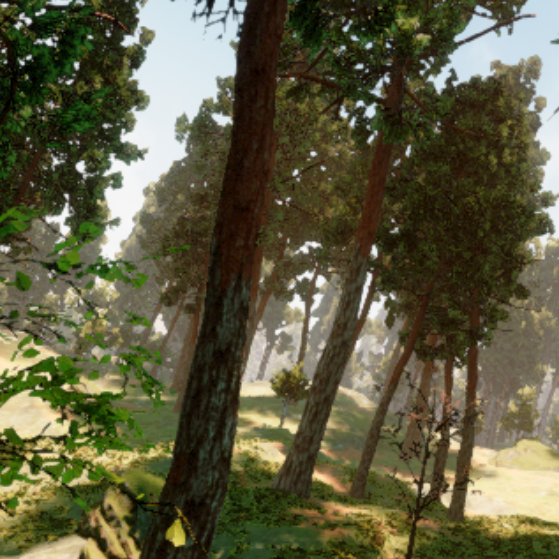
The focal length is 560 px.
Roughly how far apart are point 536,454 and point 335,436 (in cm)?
2210

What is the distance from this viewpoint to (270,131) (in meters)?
8.76

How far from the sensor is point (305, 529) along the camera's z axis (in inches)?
715

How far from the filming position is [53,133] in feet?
109

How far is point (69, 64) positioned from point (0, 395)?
9987 mm

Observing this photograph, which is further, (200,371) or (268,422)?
(268,422)

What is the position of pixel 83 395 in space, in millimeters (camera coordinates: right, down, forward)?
(-3396, 2039, 9791)

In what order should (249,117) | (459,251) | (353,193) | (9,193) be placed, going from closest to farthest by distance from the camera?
1. (249,117)
2. (459,251)
3. (9,193)
4. (353,193)

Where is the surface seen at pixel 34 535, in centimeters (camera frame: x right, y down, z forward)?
(-799, 837, 1827)

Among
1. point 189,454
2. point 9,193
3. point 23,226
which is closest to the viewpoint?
point 23,226

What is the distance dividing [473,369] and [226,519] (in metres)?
14.9

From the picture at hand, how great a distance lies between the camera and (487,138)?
3115 cm

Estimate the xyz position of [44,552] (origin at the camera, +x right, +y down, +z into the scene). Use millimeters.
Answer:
(-6701, 7843, 16003)

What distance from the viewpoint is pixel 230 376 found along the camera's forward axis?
8.12 m

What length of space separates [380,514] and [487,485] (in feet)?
82.7

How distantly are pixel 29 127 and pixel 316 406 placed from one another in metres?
22.8

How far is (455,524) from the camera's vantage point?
22.7 meters

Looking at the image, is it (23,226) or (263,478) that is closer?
(23,226)

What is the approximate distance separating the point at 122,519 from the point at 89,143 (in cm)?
2425

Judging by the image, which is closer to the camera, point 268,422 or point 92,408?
point 92,408

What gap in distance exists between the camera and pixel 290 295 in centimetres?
5956

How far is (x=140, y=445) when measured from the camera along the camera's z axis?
124 feet

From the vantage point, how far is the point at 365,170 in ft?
141
